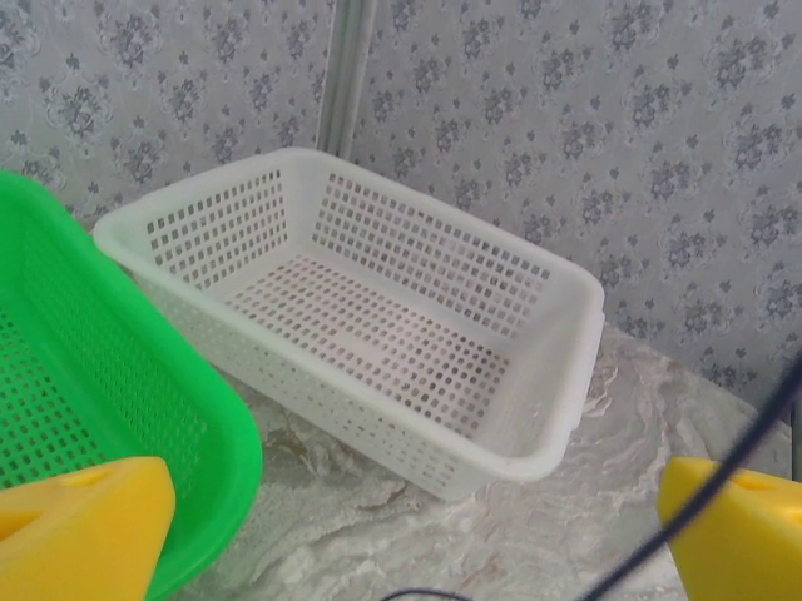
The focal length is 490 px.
With the green basket @ (104, 385) as the destination, does the white basket @ (424, 334) travel closer to the camera or farther from the camera? -> closer
Pretend the robot grabs the white basket @ (424, 334) and brings it to the green basket @ (104, 385). Does the gripper carry it left or right in the frame? -> left
Given a maximum jaw aperture of 70 cm, is the white basket @ (424, 334) too wide to be grasped between the jaws? -> no
